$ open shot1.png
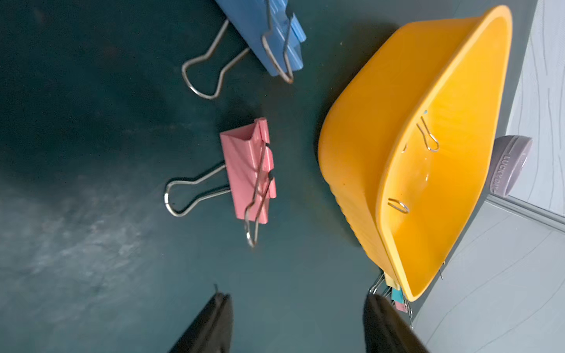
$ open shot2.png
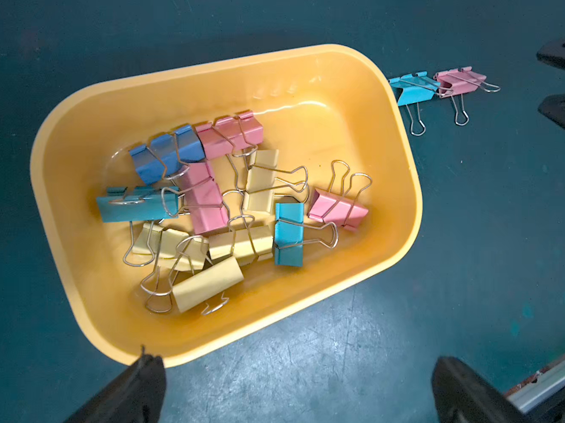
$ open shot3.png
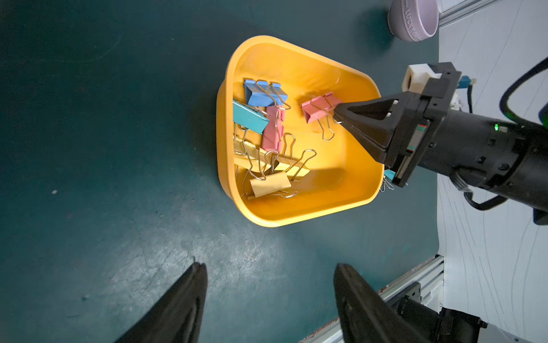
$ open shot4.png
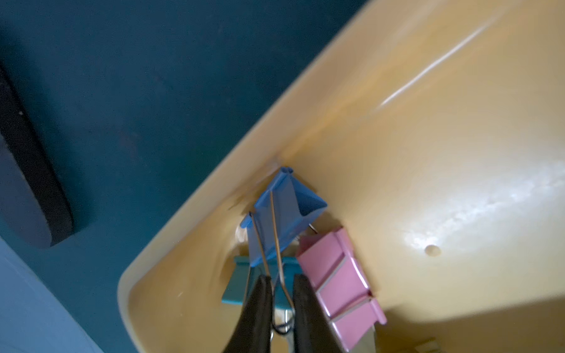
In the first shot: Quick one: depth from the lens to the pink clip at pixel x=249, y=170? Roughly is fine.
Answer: Roughly 14 cm
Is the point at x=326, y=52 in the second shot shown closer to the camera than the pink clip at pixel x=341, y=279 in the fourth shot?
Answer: No
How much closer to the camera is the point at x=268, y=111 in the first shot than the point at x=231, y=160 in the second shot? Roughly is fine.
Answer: 10 cm
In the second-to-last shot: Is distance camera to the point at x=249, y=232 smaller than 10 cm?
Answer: No
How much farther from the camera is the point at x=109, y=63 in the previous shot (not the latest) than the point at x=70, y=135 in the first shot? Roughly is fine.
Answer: 6 cm
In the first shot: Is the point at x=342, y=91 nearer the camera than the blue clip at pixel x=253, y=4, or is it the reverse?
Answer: The blue clip at pixel x=253, y=4
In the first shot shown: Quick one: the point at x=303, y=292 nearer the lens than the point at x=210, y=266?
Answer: No
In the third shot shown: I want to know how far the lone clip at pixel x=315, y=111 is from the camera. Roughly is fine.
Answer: Roughly 26 cm
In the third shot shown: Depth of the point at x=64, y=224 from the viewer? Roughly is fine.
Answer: Roughly 15 cm
